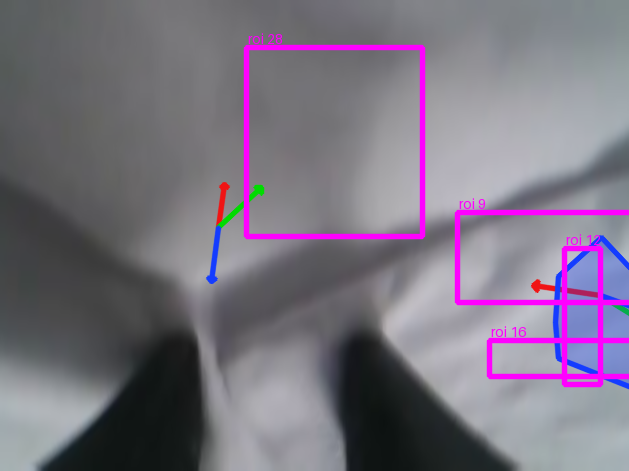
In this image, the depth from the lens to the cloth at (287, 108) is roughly 10.6 cm.
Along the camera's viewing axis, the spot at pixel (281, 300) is 11.7 cm out.
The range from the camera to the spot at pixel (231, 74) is 10.4 cm.
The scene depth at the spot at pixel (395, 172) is 11.0 cm.
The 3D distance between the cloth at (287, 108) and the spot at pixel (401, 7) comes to 2.4 cm.
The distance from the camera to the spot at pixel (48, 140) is 10.3 cm.
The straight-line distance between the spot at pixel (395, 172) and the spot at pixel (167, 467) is 5.7 cm.
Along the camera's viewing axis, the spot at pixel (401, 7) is 10.5 cm out.
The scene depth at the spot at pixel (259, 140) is 10.7 cm.
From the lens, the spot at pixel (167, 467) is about 9.1 cm away.
